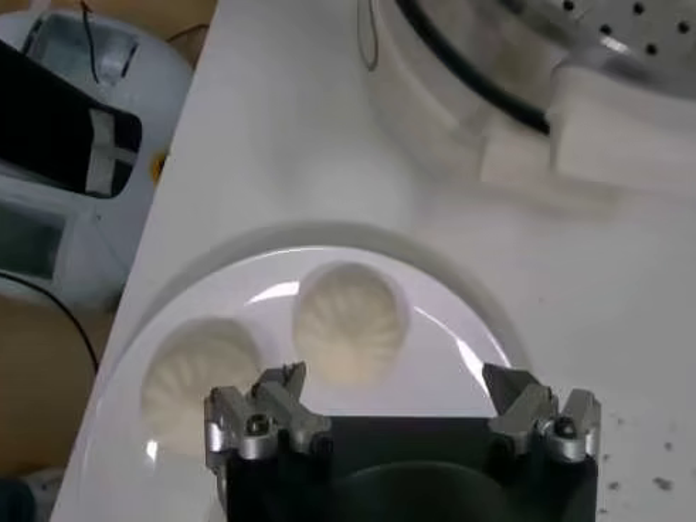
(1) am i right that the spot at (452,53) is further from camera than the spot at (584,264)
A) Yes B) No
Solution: B
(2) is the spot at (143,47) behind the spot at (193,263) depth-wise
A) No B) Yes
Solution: B
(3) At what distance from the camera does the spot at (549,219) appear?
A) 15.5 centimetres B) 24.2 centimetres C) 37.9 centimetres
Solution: C
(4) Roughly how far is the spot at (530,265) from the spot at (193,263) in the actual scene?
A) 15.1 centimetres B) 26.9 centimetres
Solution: B
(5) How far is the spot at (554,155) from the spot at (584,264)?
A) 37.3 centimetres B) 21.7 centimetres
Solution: B
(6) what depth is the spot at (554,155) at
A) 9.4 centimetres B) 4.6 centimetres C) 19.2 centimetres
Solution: C
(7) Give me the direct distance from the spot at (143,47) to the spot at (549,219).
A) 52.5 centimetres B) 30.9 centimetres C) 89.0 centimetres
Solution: C
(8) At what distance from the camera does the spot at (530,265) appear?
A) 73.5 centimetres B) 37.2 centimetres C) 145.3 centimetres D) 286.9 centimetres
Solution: B
